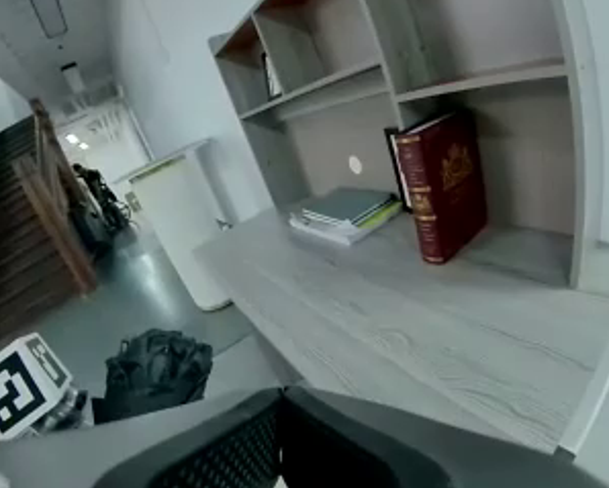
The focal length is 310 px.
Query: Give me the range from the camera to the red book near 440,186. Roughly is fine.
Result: Estimated at 18 inches.
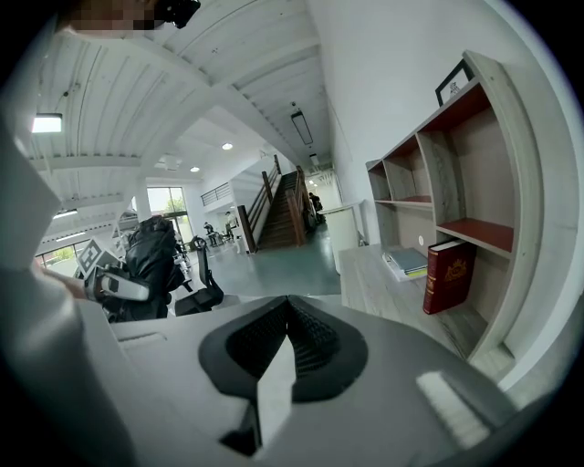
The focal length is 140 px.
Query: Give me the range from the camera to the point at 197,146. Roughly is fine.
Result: Estimated at 128 inches.
